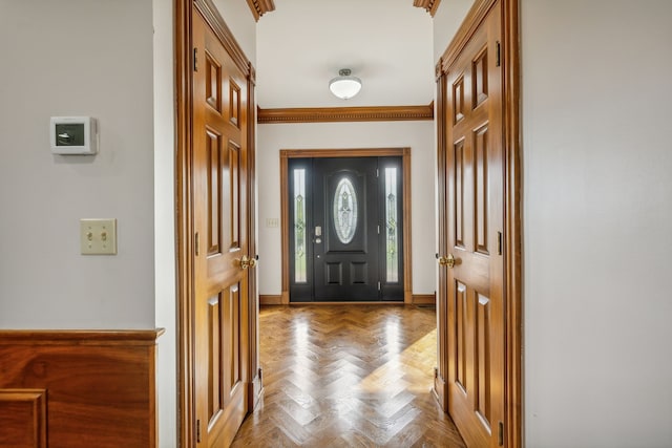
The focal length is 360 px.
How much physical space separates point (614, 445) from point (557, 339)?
288 mm

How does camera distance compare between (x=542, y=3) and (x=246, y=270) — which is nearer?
(x=542, y=3)

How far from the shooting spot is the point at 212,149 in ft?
5.29

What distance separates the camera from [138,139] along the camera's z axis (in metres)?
1.16

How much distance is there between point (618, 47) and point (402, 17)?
2034mm

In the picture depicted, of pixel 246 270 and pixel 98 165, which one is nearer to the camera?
pixel 98 165

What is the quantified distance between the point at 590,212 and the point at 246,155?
1.72m

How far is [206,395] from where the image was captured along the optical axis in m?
1.50

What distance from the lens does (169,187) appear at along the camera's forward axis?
1267 millimetres

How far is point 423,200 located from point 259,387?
314cm

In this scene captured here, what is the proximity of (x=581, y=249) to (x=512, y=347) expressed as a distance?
47 cm

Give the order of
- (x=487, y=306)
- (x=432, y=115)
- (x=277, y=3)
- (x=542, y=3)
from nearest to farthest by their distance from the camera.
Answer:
(x=542, y=3), (x=487, y=306), (x=277, y=3), (x=432, y=115)

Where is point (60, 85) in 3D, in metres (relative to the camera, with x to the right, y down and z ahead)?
(-0.88, -0.44, 1.17)

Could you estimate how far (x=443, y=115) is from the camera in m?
2.13

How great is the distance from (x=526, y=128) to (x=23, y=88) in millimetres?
1650

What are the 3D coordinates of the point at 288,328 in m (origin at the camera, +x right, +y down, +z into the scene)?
(-0.49, 1.07, 3.72)

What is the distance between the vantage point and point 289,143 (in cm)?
468

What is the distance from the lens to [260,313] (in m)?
4.35

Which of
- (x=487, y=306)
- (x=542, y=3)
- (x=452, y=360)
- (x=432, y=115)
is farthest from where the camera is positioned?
(x=432, y=115)

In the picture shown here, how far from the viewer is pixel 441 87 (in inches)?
84.4

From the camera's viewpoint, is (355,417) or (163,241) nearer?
(163,241)

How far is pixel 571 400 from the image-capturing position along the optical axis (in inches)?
40.3

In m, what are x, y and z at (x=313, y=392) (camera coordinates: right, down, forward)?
(-0.14, 1.08, 2.33)
